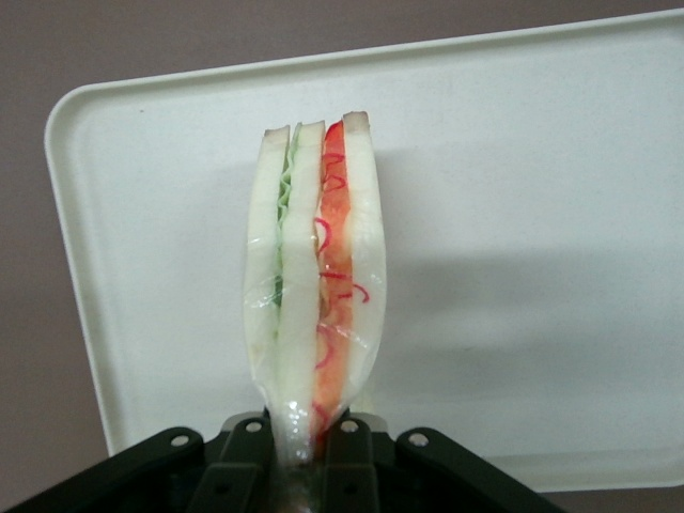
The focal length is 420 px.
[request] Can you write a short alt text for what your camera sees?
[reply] A black gripper holds a plastic-wrapped sandwich with green and red fillings over a pale tray.
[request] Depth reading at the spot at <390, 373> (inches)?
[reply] 10.2 inches
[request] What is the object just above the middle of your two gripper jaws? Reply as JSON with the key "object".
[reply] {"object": "sandwich in clear plastic wrap"}
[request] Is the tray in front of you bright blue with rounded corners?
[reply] No, it's white with rounded corners.
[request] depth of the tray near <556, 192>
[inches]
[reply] 9.2 inches
